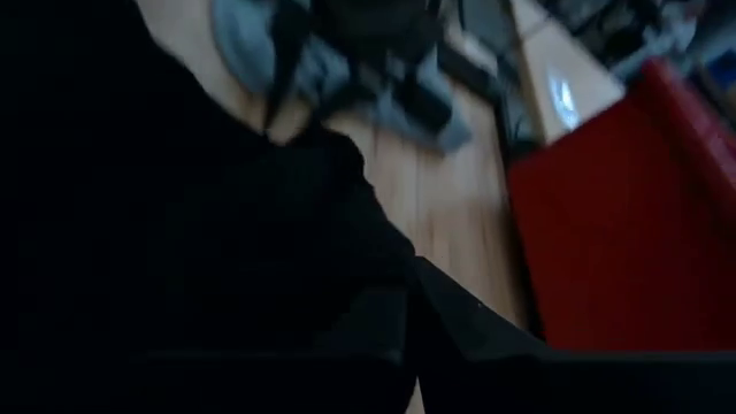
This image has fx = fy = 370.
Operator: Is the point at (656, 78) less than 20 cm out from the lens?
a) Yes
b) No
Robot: b
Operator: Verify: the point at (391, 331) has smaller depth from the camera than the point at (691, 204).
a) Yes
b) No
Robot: a
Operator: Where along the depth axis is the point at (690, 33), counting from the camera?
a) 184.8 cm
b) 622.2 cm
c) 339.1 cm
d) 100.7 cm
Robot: c
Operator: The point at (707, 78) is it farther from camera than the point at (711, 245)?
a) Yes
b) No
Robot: a
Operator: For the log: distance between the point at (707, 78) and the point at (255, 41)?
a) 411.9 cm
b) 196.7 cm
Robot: a
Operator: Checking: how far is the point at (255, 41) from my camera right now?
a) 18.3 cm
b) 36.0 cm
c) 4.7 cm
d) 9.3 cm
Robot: b
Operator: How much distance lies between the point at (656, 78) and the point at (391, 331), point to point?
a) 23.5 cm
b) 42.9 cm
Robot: b
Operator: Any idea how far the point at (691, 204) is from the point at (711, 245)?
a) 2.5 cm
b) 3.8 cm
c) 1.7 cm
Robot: b
